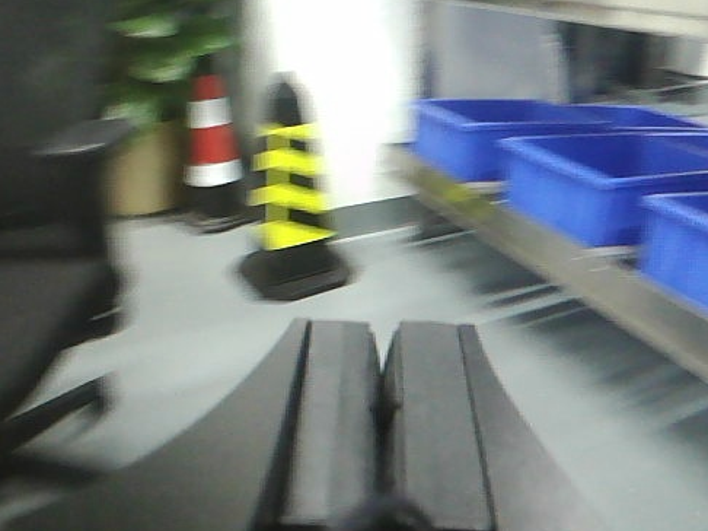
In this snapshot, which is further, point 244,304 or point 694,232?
point 244,304

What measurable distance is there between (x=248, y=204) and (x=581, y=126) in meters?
1.154

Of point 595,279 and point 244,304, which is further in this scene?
point 244,304

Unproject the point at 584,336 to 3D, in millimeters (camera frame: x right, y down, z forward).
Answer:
(579, 176, 1813)

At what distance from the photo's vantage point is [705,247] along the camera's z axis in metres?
1.235

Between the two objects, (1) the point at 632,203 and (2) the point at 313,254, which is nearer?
(1) the point at 632,203

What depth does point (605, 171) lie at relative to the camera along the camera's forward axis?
1.831 m

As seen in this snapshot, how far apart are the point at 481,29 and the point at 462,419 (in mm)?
2261

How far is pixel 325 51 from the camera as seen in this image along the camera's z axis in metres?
2.081

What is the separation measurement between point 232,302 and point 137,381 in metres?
0.381

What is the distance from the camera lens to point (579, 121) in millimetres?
2040

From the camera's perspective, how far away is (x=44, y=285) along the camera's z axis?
3.782ft

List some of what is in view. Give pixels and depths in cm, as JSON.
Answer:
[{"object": "black office chair", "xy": [6, 234], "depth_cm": 125.2}]

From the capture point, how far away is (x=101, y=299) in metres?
1.153

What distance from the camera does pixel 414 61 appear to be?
2077 millimetres

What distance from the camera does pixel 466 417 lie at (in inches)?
3.82

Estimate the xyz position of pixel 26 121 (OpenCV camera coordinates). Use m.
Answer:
(-0.543, -0.239, 1.199)

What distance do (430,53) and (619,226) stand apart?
0.860 meters
